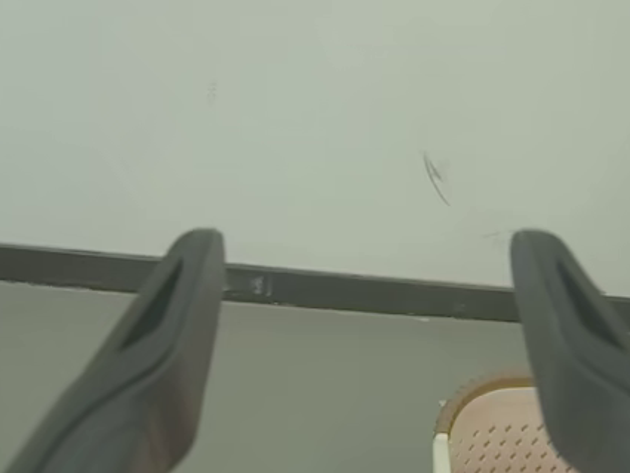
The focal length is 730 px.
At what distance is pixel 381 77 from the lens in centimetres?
58.2

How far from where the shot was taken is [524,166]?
2.092ft

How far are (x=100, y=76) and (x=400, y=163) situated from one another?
263 mm

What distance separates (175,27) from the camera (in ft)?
1.841

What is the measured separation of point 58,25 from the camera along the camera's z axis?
56.4 cm

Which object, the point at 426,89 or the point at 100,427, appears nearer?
the point at 100,427

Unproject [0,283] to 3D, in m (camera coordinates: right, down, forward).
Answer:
(-0.305, 0.045, 0.742)

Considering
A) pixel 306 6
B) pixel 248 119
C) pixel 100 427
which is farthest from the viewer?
pixel 248 119

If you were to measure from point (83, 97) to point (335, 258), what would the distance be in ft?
0.906

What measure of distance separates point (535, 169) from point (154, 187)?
344 mm

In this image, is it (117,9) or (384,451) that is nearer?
(117,9)

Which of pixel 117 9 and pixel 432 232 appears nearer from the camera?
pixel 117 9

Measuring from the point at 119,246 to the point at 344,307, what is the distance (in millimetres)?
229

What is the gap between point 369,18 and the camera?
1.796 ft

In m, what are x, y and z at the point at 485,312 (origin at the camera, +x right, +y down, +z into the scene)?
(0.176, 0.079, 0.756)

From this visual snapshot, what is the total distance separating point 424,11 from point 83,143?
0.313m

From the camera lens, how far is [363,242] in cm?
70.5

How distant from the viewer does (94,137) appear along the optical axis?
634 millimetres

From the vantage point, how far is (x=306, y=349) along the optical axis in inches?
28.19

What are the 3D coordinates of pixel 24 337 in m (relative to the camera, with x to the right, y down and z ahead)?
(-0.264, 0.090, 0.699)

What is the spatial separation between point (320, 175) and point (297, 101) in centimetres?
8.0

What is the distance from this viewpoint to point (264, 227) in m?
0.698

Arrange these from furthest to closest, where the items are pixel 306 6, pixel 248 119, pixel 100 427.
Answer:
pixel 248 119 > pixel 306 6 > pixel 100 427
